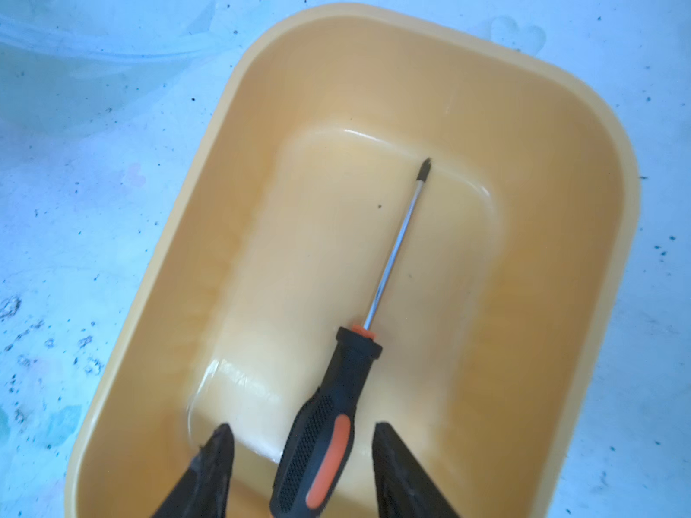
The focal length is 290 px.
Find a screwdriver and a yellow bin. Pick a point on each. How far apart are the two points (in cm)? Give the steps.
Screwdriver: pixel (321, 434), depth ≈ 14.1 cm
Yellow bin: pixel (362, 90), depth ≈ 15.5 cm
Gap across the image ≈ 16.5 cm
Depth gap = 15.5 - 14.1 = 1.4 cm
Distance = √(gap across the image² + depth gap²) = √(16.5² + 1.4²) = 16.6 cm
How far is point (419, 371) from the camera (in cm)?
16.6
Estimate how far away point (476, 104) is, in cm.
13.2
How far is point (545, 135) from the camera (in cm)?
12.3
